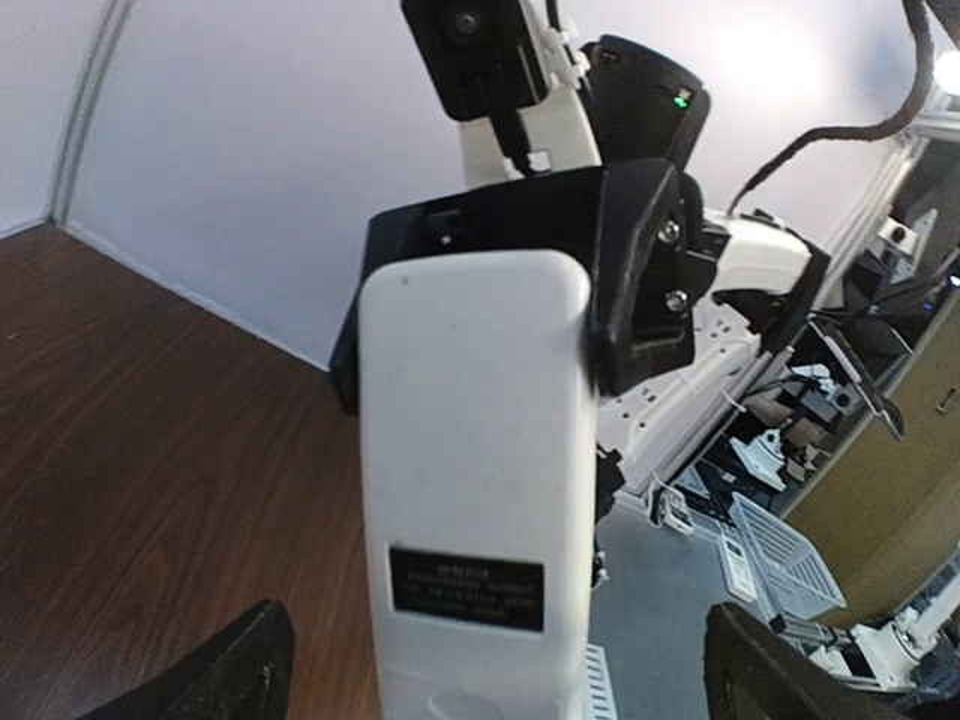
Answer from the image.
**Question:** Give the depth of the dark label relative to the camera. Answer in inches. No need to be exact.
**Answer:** It's roughly 4 inches from the lens.

